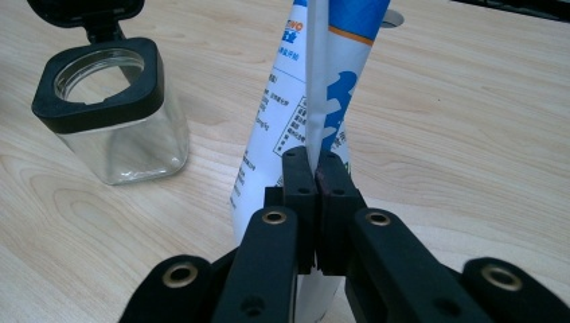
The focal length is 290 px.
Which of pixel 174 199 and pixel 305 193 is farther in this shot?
pixel 174 199

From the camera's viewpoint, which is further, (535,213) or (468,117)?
(468,117)

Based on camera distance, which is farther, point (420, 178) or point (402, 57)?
point (402, 57)

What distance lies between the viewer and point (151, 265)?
194 mm

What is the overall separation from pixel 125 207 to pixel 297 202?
190mm

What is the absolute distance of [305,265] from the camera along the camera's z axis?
0.083 m

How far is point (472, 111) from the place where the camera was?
27.3 centimetres

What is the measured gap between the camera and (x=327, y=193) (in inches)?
3.15

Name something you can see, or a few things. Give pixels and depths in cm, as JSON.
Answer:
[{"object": "jar", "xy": [112, 111], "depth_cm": 17.1}, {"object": "packet", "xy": [316, 88], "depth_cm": 9.3}]

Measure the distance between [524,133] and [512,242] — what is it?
0.370ft

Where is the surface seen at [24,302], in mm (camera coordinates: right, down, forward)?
(-163, 88, 183)

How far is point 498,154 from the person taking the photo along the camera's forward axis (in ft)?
0.796

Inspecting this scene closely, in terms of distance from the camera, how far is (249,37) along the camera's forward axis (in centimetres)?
35.6

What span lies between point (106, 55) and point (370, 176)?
21.6 centimetres

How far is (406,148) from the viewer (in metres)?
0.248

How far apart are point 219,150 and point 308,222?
0.185 meters

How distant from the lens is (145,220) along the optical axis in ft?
0.704

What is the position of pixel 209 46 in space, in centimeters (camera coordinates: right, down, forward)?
(-9.0, -13.7, 34.7)
